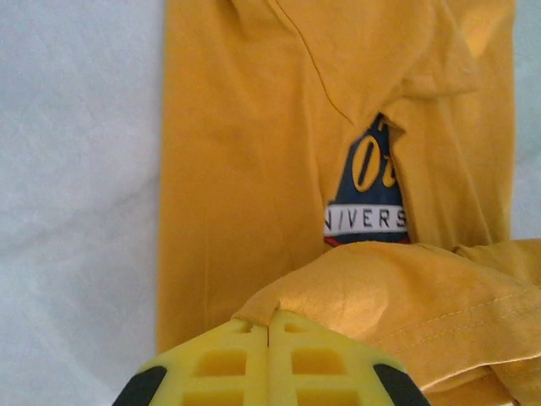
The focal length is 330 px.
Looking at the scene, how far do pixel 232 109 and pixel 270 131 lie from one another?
0.024 m

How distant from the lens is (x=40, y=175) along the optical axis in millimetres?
154

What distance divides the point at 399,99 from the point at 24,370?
0.815 feet

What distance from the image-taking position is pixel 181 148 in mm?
168

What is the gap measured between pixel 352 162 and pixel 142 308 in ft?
0.477

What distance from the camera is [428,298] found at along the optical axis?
0.121 metres

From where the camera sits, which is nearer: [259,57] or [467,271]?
[467,271]

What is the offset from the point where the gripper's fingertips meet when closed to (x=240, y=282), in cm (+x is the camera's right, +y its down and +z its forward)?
(-1.4, 0.7, 8.6)

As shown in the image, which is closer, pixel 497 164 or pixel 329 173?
pixel 329 173

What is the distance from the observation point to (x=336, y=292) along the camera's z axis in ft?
0.331

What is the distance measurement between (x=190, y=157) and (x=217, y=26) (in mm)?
69

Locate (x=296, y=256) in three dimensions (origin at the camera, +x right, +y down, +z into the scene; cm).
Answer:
(1.7, 3.0, 18.8)

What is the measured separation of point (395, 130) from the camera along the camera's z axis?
21.3cm

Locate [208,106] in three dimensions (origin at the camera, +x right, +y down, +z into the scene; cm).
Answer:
(-2.9, -5.0, 17.1)

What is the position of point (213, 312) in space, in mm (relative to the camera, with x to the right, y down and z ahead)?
(-27, 57, 175)

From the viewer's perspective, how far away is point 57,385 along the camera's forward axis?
160 mm

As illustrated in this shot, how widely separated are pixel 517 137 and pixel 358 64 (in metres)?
0.179

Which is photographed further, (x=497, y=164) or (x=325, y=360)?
(x=497, y=164)

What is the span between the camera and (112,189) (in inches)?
6.51

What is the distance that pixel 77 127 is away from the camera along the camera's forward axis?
159 millimetres

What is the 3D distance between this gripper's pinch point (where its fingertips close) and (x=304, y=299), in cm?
1.3

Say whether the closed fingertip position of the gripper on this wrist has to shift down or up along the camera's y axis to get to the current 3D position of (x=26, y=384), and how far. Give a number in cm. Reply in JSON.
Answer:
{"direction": "down", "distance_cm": 5.0}

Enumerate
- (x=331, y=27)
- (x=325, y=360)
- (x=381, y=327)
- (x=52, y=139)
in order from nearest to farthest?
(x=325, y=360) → (x=381, y=327) → (x=52, y=139) → (x=331, y=27)

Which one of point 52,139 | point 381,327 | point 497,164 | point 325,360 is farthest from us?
point 497,164

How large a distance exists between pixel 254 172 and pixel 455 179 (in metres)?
0.146

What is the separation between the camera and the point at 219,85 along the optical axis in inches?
6.74

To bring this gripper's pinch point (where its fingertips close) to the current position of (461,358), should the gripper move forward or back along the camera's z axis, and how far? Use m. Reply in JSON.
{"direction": "forward", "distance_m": 0.025}
